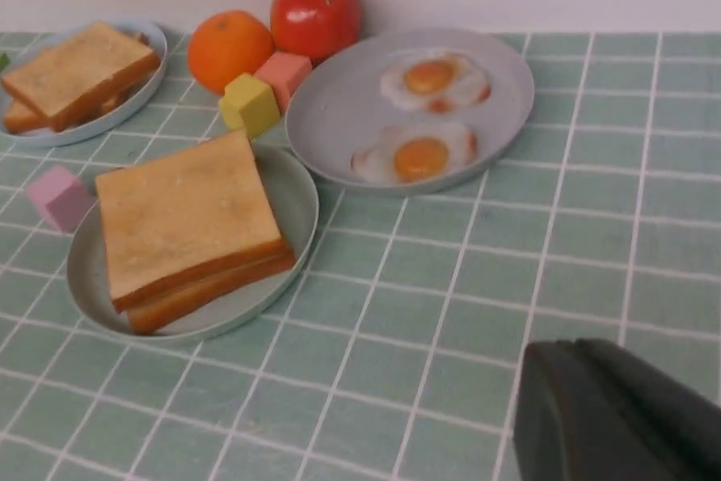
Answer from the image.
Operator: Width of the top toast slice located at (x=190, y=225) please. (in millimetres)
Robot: In reality, the top toast slice located at (x=190, y=225) is 113 millimeters wide.
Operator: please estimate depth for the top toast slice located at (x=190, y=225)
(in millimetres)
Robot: The top toast slice located at (x=190, y=225) sits 491 millimeters from the camera.
